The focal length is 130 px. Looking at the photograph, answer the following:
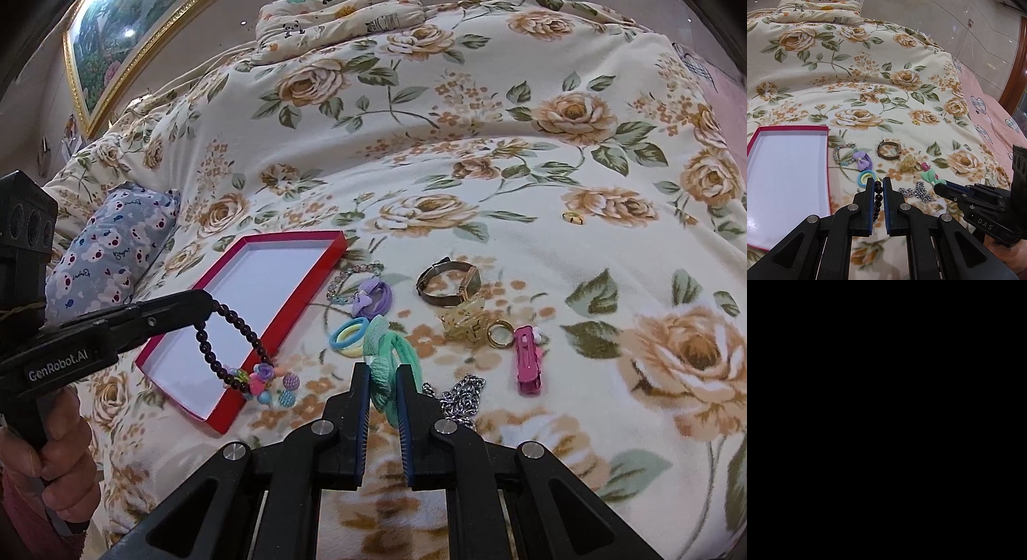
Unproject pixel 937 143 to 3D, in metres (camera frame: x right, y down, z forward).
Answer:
(0.163, 0.010, 0.406)

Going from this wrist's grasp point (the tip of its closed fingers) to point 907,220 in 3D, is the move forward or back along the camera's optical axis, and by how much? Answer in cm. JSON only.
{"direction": "back", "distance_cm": 6.1}

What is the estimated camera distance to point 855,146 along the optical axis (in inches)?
12.59

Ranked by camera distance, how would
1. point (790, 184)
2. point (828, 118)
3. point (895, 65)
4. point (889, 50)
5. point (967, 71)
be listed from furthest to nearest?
point (967, 71)
point (895, 65)
point (889, 50)
point (828, 118)
point (790, 184)

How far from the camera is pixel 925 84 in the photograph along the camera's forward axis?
0.686 m

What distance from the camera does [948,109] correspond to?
0.662 m

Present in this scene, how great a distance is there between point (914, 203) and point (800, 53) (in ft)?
2.078

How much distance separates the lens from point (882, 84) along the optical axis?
2.036ft

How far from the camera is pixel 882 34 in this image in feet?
1.706

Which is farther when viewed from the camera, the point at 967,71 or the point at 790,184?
the point at 967,71

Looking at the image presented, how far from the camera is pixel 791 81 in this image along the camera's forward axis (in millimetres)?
391

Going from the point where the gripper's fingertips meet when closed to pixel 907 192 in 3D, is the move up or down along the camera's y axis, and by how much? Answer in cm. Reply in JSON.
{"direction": "down", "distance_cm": 6.5}

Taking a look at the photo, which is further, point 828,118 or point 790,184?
point 828,118

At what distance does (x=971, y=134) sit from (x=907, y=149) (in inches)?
16.47

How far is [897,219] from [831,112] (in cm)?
39.5

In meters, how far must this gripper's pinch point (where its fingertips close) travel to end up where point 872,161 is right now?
0.172

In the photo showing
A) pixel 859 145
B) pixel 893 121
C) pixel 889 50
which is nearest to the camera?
pixel 859 145

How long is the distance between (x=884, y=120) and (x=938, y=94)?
441 mm

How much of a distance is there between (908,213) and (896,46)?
2.448 feet

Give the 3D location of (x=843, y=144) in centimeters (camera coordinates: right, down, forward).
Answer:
(-10.8, 0.9, 31.8)

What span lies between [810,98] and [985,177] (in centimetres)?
67.3

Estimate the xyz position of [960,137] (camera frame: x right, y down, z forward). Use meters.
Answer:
(0.326, -0.013, 0.522)

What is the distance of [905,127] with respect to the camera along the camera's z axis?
42.8 centimetres

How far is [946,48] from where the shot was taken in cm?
89.9

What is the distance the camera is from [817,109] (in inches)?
15.24

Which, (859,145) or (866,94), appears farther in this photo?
(866,94)

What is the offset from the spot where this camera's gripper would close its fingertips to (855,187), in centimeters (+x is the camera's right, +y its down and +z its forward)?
(-5.2, 4.8, 10.8)
